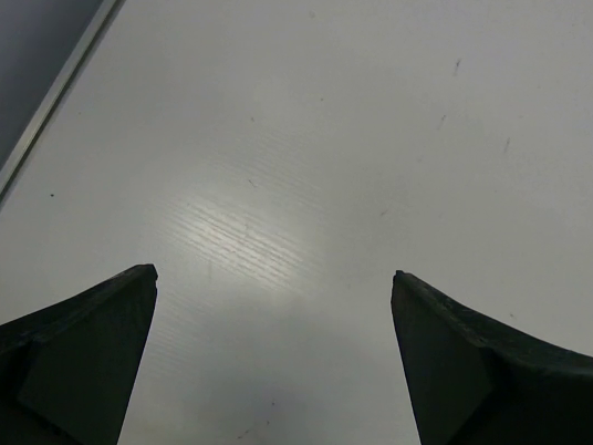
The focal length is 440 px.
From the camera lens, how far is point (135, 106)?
1.220ft

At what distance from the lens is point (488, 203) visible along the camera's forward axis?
38.7 centimetres

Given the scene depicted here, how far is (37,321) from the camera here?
0.303 ft

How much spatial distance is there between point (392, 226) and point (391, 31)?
18.2 centimetres

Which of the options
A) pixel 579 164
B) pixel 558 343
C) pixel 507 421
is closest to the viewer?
pixel 507 421

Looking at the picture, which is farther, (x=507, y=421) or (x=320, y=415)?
(x=320, y=415)

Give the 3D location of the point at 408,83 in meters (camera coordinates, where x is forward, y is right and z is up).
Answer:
(0.397, 0.102, 0.126)

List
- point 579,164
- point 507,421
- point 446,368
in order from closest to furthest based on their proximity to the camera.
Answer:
1. point 507,421
2. point 446,368
3. point 579,164

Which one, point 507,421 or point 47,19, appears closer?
point 507,421

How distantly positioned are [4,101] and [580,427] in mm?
450

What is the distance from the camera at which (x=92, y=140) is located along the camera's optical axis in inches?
14.35

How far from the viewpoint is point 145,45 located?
0.381m

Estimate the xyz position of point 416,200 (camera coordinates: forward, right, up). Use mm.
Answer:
(381, 105, 19)

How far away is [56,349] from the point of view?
86mm

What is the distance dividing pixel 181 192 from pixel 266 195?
7.1cm

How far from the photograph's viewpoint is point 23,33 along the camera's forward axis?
365mm

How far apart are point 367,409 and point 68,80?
1.256ft

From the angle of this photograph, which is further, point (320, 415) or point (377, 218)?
point (377, 218)

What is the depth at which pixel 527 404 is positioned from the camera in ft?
0.212

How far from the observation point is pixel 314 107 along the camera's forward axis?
0.386 m

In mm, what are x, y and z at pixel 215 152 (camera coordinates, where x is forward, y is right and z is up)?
(372, -70, 60)

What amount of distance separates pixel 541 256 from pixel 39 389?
0.403 metres

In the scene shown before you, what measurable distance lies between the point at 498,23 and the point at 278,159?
0.250 m
